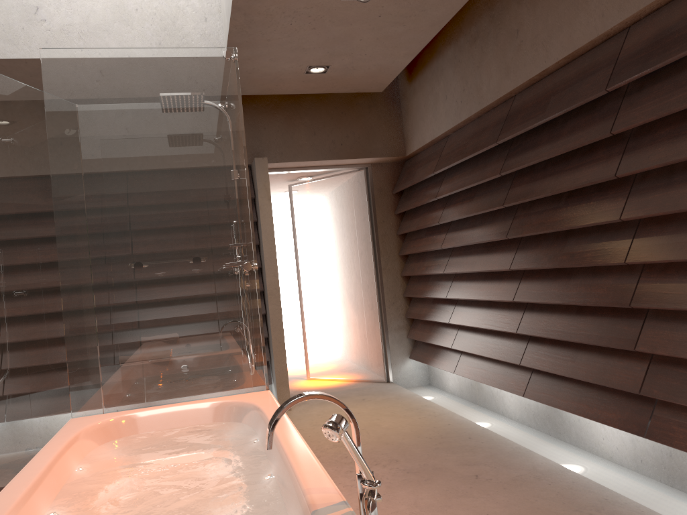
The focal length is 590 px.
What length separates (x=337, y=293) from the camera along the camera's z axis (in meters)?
5.70

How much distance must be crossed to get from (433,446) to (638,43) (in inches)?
89.7

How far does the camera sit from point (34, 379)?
3013 millimetres

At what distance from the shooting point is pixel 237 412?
8.78ft

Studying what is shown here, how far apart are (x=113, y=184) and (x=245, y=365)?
1.06 m

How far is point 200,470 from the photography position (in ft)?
6.59

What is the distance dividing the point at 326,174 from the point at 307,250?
77 centimetres

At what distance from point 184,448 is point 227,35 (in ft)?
8.05

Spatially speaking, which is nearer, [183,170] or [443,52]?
[183,170]

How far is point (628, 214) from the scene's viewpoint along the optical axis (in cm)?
254

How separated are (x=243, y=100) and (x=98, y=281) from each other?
103 inches

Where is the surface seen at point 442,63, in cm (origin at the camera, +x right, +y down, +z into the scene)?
(73, -142, 436)

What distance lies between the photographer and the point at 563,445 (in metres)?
3.39

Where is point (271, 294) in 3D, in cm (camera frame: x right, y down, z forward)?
(-56, 29, 466)

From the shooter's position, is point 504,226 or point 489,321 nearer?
point 504,226

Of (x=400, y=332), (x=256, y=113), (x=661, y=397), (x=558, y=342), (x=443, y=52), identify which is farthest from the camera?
(x=400, y=332)

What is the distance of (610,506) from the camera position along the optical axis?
7.79ft

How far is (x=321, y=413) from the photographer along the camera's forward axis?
4459 mm

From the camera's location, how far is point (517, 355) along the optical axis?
358cm

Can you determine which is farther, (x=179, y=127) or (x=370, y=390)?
(x=370, y=390)

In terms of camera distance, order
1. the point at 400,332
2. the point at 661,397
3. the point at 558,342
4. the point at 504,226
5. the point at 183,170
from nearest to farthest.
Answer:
the point at 661,397
the point at 183,170
the point at 558,342
the point at 504,226
the point at 400,332

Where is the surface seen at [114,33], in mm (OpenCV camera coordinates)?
(-1423, -1394, 3696)

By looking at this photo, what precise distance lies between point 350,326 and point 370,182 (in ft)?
4.47
